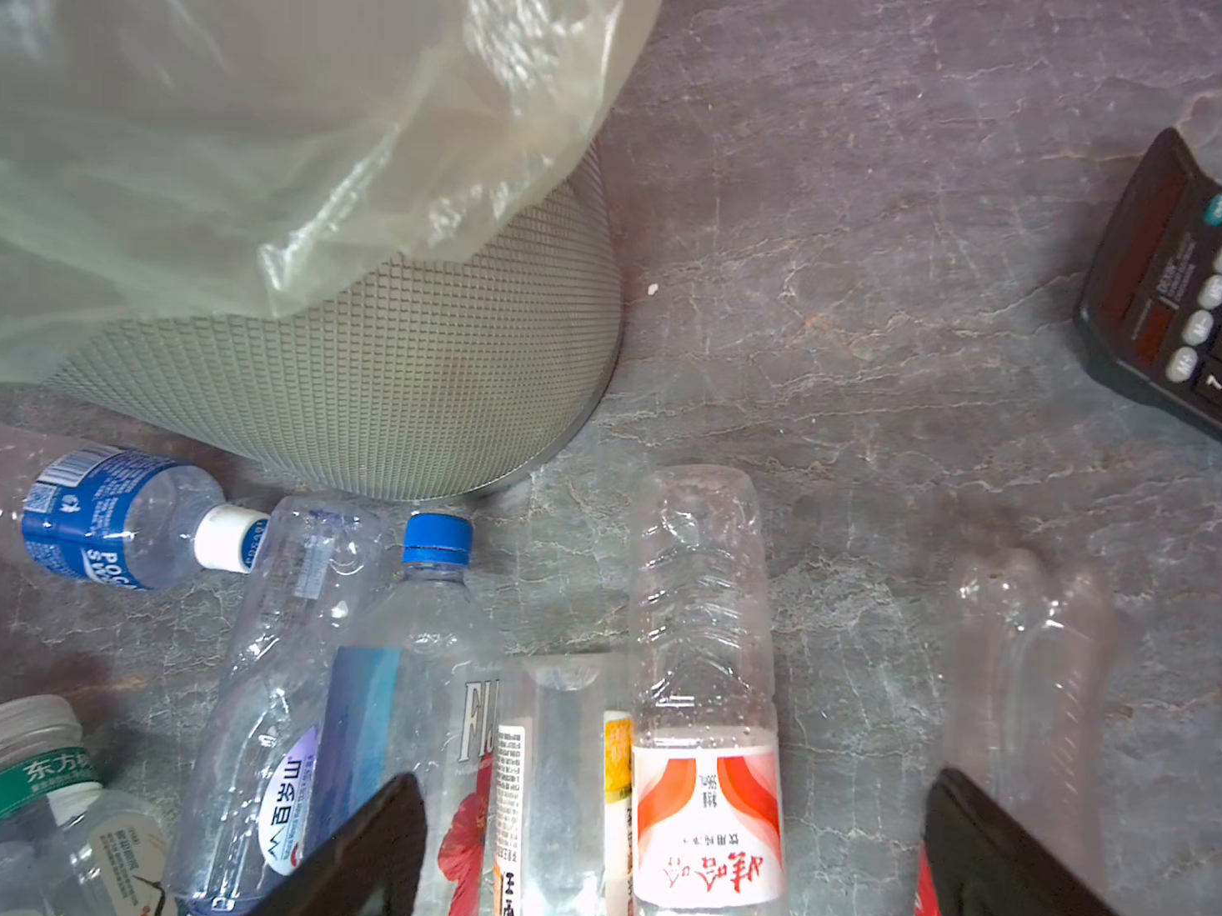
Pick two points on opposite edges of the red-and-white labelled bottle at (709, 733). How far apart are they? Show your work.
Physical span ≈ 5.6 cm
Endpoints: (634, 738), (776, 729)
Span in the image = √((776 - 634)² + (738 - 729)²) = 142 px
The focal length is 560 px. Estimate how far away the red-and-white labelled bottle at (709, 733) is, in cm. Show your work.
Distance = focal length × physical span / span in the image = 560 × 5.6 / 142 = 22.1 cm
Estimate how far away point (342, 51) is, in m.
0.08
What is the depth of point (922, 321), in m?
0.32
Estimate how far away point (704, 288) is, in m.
0.33
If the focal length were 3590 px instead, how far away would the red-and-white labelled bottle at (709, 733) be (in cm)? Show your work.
Distance = focal length × physical span / span in the image = 3590 × 5.6 / 142 = 141.6 cm
